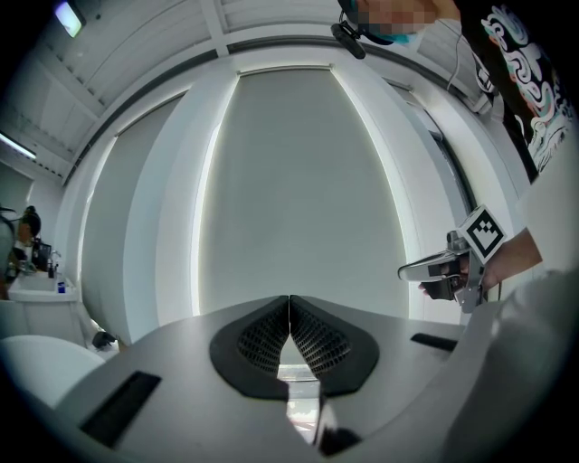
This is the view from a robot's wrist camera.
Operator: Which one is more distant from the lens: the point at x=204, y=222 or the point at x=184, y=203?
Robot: point at x=204, y=222
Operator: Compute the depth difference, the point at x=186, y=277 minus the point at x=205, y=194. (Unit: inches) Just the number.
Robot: -4.3
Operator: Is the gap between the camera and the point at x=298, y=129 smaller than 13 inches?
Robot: No
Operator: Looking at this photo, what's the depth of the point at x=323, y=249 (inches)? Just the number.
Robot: 18.2
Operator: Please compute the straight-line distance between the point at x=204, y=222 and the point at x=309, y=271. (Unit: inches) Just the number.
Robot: 17.9
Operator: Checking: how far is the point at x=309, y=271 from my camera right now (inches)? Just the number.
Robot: 17.7
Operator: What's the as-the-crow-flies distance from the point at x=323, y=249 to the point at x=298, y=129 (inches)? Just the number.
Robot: 22.5
